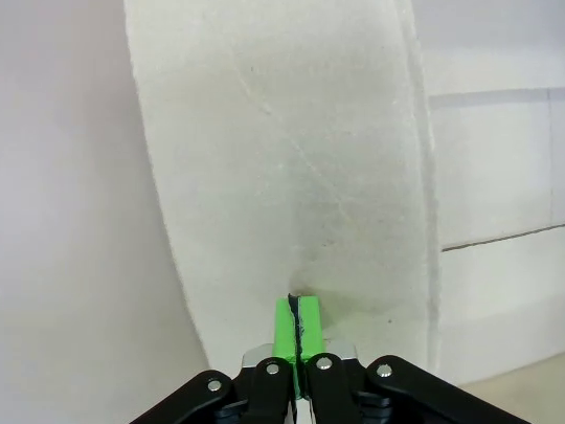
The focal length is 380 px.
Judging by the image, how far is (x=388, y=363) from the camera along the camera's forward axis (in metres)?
0.10

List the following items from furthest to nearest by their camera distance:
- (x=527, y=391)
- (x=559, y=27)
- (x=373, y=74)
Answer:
1. (x=527, y=391)
2. (x=559, y=27)
3. (x=373, y=74)

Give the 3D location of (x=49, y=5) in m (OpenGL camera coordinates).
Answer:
(-0.152, 0.137, -0.190)

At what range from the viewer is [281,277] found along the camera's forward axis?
0.503 feet

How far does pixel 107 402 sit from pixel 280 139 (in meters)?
0.28

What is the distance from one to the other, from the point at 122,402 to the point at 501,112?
0.36 meters

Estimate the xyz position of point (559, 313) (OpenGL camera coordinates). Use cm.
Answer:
(22.2, -8.0, -23.9)

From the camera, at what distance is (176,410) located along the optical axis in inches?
3.43

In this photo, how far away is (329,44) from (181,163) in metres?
0.07

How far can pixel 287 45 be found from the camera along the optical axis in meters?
0.13

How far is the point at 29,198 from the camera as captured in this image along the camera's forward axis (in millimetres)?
228

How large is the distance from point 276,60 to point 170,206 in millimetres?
72

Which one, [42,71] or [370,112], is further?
[42,71]

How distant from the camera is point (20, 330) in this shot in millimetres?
262

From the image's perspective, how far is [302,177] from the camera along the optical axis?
0.14 m

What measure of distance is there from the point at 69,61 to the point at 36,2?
56mm

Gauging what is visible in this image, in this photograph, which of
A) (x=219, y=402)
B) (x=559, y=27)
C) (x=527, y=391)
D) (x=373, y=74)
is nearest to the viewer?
(x=219, y=402)

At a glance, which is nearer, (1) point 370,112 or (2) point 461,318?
(1) point 370,112

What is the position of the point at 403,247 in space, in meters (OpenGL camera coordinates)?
(0.048, -0.014, -0.144)

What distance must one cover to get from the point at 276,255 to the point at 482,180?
146 millimetres

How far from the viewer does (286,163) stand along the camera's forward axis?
0.459 feet

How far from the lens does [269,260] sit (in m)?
0.15

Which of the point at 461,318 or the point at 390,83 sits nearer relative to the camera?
the point at 390,83
